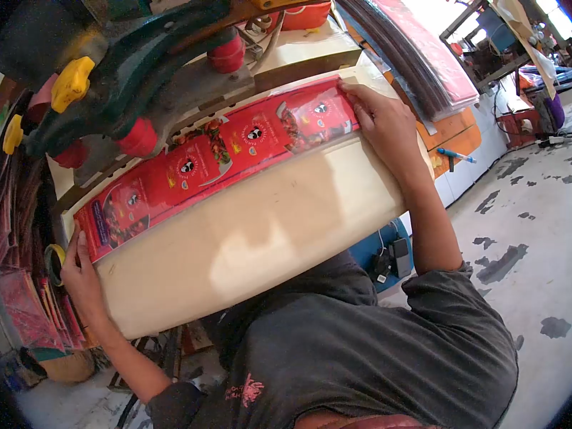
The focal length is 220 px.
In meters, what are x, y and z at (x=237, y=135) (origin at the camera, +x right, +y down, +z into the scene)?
(-0.069, -0.110, 0.289)

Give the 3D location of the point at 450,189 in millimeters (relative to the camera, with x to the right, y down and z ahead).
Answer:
(1152, -165, 1219)

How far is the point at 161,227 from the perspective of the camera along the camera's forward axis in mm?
283

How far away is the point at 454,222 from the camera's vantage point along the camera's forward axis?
0.921 meters

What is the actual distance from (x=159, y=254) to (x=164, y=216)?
0.192ft

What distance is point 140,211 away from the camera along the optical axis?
27.8 cm

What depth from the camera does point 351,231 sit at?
0.313 metres

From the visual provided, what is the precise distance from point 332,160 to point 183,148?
0.218 m

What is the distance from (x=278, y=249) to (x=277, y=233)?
0.074ft

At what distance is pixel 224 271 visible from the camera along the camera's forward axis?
296 mm

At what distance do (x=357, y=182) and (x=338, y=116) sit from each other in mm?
103

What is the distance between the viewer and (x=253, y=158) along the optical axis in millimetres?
289

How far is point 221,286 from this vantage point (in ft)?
0.972

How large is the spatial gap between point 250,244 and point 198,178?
11.7cm

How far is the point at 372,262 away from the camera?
0.642 m

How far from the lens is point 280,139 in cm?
29.1

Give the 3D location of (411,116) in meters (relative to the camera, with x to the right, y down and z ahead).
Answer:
(0.185, -0.143, 0.261)
